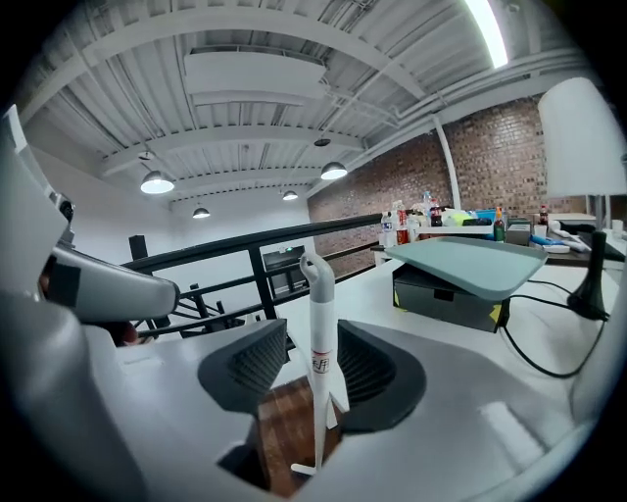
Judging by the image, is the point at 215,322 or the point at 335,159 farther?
the point at 335,159

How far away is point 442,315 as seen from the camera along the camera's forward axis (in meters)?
0.190

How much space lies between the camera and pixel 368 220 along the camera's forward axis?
1.056m

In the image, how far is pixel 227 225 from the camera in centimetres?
502.8

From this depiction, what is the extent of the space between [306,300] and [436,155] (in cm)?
320.6

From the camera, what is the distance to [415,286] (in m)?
0.230

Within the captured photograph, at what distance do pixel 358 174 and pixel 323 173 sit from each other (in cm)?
163.7

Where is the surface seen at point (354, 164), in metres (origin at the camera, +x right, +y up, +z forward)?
(1.188, 2.280, 3.623)

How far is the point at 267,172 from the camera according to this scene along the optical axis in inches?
158.93

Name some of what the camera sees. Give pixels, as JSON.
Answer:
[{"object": "broom", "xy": [320, 333]}]

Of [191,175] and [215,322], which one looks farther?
[191,175]

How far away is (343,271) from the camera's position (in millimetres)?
4920

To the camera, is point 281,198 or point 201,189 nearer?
point 201,189

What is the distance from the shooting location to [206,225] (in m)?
4.703

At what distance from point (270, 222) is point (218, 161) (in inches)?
120.45

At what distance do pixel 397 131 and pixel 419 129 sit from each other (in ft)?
1.950

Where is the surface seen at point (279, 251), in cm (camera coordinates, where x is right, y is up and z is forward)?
(-127.9, -14.8, 603.8)

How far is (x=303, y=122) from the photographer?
2.303 meters
